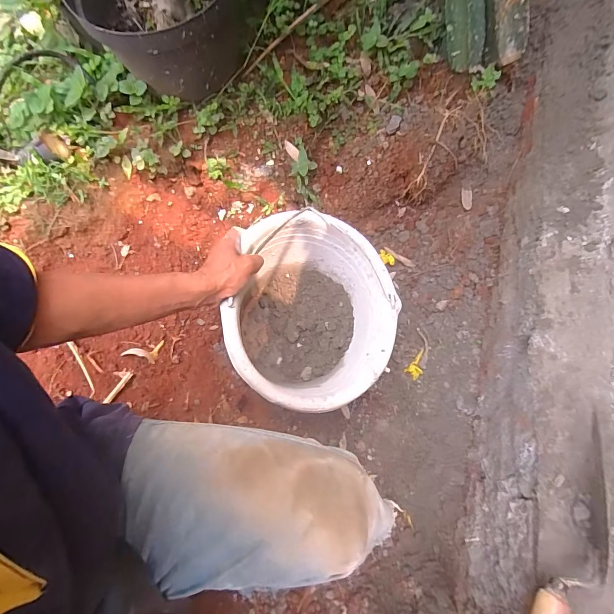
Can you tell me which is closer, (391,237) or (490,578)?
(490,578)

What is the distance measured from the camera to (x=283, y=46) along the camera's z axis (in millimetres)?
795

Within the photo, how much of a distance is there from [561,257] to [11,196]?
36.09 inches

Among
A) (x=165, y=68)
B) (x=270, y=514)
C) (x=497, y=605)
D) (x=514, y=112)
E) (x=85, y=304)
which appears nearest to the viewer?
(x=270, y=514)

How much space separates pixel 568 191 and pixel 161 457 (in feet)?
2.197

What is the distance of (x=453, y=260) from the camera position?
0.730 meters

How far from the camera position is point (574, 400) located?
469 mm

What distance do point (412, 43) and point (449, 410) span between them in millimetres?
707

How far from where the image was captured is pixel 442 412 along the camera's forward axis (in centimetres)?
67.4

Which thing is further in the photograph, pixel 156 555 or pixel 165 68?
pixel 165 68

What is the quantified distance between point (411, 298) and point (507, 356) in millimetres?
213

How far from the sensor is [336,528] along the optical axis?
30.5 centimetres

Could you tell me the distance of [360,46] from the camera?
2.517 ft

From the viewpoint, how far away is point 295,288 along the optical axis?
707 mm

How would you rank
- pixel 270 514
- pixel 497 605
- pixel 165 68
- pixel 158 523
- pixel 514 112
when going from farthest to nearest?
pixel 514 112
pixel 165 68
pixel 497 605
pixel 158 523
pixel 270 514

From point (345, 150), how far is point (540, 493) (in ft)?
2.161

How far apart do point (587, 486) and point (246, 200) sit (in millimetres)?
684

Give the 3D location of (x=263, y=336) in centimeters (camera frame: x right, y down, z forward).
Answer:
(-8.2, 5.6, 70.2)

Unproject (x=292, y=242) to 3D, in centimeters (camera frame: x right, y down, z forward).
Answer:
(-2.4, -11.1, 63.9)

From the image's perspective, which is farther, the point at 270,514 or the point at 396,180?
the point at 396,180

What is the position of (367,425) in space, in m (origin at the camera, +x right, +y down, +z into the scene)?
(0.113, 0.222, 0.699)

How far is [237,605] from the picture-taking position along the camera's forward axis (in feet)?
2.009

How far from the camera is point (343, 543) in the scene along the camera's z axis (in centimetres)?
30.4
